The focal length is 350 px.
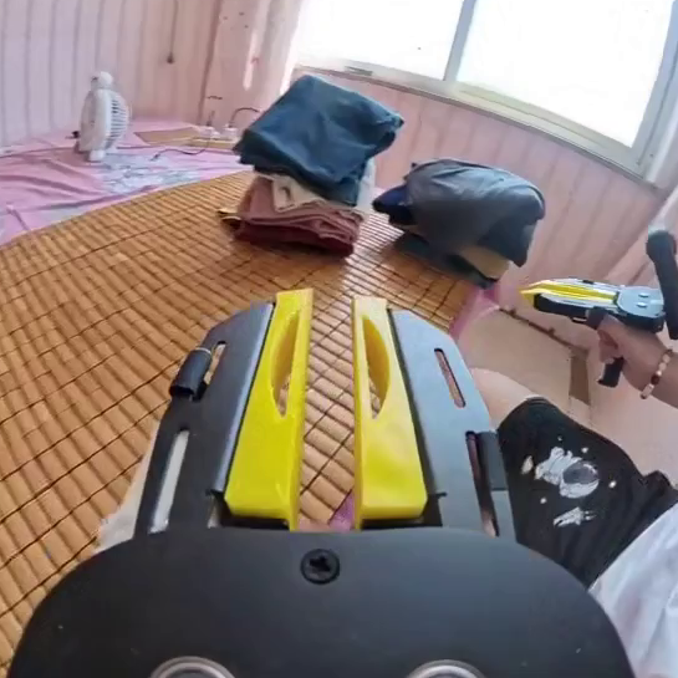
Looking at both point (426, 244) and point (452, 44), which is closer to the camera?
point (426, 244)

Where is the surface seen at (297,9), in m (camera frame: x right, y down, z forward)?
(-0.189, -1.491, 1.136)

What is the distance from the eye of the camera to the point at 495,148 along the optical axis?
121.2 cm

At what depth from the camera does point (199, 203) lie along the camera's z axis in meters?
0.750

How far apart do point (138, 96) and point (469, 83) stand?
65.53 inches

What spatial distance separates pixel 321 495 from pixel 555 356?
5.002 ft

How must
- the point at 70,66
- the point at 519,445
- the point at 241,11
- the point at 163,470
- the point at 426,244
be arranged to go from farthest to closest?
the point at 241,11 > the point at 70,66 > the point at 426,244 > the point at 519,445 > the point at 163,470

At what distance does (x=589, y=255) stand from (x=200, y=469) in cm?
162.3

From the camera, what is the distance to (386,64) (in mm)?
1354

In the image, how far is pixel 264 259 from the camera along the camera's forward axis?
0.619m

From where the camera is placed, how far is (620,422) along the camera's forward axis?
1012 mm

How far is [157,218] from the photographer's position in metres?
0.659

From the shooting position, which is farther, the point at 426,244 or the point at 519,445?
the point at 426,244

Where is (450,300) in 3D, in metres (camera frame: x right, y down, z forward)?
(0.211, -0.069, 0.637)

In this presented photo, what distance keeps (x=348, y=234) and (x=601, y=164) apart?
119.8 centimetres

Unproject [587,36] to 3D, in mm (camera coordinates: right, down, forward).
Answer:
(1082, -1229, 882)

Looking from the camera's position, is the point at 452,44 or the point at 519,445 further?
the point at 452,44

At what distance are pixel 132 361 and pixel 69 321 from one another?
0.137 m

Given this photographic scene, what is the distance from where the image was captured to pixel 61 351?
14.49 inches

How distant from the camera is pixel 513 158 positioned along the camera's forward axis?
1.198 meters

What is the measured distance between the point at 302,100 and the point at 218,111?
1.501m

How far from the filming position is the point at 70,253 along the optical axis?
1.678ft

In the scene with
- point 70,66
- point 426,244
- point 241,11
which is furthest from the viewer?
point 241,11
